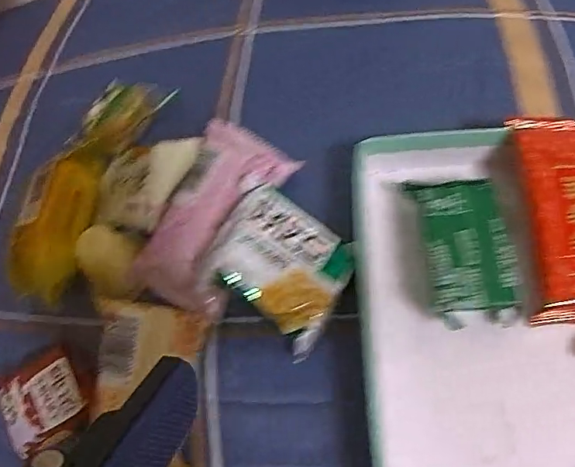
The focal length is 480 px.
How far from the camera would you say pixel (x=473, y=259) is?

21.5 cm

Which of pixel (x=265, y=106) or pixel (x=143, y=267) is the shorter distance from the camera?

Pixel (x=143, y=267)

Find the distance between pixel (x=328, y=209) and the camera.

27.2 cm

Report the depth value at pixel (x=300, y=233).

23.6 cm

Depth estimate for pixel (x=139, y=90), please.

32.1 cm

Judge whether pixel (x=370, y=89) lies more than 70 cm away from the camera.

No

